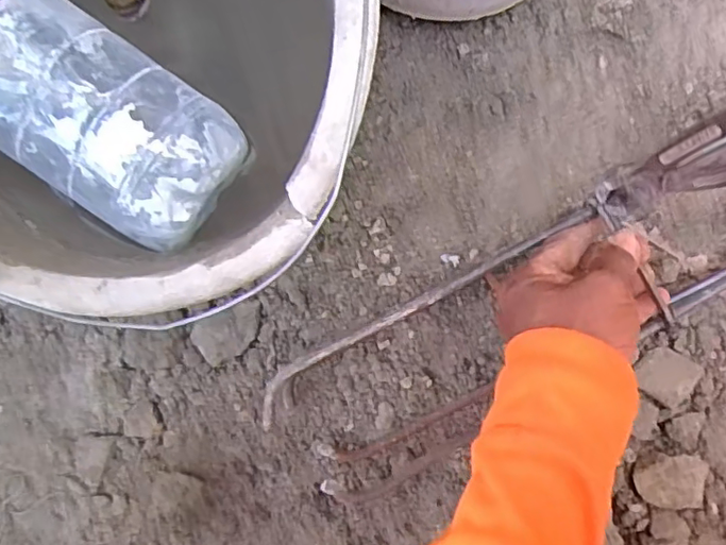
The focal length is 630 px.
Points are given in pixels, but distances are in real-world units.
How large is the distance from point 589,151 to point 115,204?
33.2 centimetres

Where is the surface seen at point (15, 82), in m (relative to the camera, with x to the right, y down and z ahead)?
(-0.164, -0.089, 0.312)

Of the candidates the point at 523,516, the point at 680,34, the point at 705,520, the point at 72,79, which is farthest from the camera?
the point at 680,34

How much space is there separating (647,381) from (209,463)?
12.87 inches

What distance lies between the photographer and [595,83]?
1.565 ft

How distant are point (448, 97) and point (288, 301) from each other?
0.195 meters

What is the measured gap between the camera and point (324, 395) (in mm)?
472

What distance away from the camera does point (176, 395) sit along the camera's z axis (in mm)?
486

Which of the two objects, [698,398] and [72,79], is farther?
[698,398]

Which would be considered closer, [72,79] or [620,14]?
[72,79]

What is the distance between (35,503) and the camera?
49.3 centimetres

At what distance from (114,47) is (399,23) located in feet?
0.778

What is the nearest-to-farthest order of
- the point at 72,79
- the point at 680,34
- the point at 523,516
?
the point at 523,516, the point at 72,79, the point at 680,34

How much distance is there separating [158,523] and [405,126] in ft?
1.172

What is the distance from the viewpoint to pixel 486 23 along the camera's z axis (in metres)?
0.490

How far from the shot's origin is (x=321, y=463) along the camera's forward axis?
1.522ft

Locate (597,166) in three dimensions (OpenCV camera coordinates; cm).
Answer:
(17.4, -7.8, 47.1)

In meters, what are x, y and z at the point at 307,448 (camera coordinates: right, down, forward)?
(-0.041, 0.132, 0.467)

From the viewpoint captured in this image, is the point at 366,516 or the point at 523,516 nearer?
the point at 523,516

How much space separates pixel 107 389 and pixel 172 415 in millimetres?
58

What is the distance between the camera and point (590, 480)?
0.291m

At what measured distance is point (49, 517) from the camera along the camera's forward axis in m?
0.491

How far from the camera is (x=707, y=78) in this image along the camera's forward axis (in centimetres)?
46.9
